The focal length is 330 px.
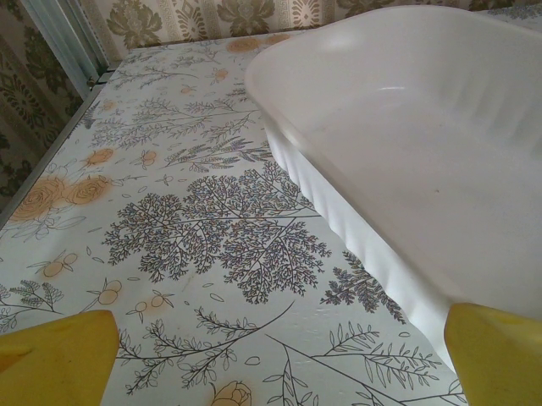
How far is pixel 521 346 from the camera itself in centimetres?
6.6

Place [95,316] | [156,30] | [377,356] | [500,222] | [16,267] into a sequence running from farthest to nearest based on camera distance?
[156,30], [16,267], [500,222], [377,356], [95,316]

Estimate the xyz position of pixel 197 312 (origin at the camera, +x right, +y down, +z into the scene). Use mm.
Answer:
(-40, 57, 172)

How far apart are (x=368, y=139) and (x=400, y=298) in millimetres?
133

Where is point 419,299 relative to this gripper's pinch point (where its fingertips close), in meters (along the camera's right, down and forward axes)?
(0.050, 0.000, 0.023)

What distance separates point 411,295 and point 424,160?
0.408 feet

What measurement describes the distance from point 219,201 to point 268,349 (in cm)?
10.3

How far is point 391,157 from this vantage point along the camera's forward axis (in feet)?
0.736

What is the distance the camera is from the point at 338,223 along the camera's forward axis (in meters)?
0.168

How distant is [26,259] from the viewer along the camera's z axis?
8.25 inches

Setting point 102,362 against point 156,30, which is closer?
point 102,362

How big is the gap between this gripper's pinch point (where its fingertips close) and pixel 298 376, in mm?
68

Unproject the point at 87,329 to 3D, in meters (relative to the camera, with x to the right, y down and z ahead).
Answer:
(-0.047, 0.032, 0.082)

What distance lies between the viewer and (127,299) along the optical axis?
0.182 meters

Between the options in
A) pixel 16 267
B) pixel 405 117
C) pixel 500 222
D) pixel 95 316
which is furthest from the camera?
pixel 405 117

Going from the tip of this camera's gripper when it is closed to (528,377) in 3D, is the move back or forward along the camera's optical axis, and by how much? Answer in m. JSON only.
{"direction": "back", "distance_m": 0.029}

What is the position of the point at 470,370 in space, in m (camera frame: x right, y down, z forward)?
(0.050, 0.042, 0.083)

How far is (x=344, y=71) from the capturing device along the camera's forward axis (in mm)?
253

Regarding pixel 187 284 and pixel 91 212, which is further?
pixel 91 212

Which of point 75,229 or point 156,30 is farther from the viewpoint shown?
point 156,30

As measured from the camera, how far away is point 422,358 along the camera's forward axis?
14.5 cm

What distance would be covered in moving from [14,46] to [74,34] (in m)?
0.071

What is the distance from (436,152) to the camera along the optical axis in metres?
0.221

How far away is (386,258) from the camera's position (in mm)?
122

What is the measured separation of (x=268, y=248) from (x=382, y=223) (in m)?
0.089

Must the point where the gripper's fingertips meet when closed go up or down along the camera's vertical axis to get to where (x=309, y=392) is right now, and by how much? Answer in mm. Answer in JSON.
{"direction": "down", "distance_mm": 47}
